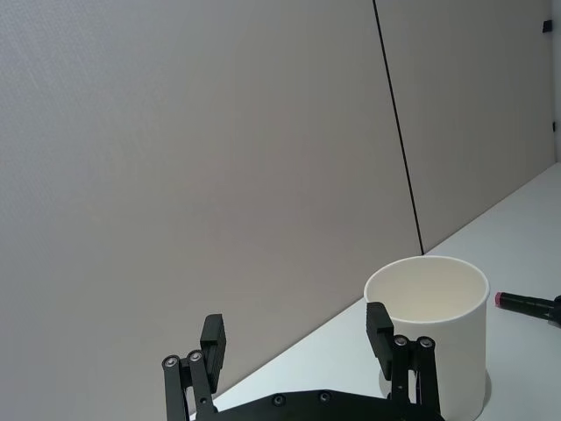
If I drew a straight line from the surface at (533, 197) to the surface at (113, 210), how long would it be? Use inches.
Between the surface at (533, 197) and the surface at (113, 210), the distance is 25.2 inches.

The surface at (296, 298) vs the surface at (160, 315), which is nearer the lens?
Depth-wise, of the surface at (296, 298) and the surface at (160, 315), the nearer is the surface at (160, 315).

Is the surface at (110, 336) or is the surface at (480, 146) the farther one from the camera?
Depth comparison of the surface at (110, 336) and the surface at (480, 146): the farther is the surface at (480, 146).

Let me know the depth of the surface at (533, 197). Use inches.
Relative to the camera, the surface at (533, 197) sits at a depth of 22.9 inches.

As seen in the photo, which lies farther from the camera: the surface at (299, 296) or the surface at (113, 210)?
Comparing the surface at (113, 210) and the surface at (299, 296), the more distant object is the surface at (299, 296).

